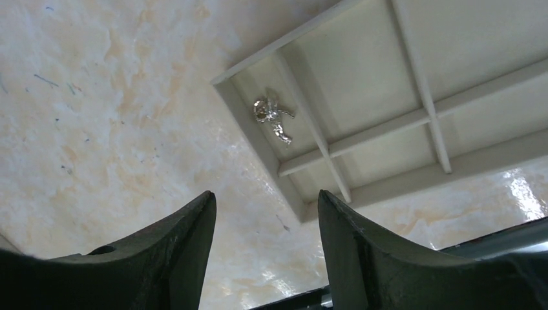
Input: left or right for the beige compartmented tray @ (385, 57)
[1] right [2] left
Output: [1] right
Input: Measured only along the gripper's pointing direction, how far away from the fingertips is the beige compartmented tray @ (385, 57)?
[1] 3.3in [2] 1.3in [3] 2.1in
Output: [1] 3.3in
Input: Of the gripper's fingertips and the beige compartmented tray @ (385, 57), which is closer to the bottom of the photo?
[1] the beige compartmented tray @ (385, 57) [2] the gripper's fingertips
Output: [2] the gripper's fingertips
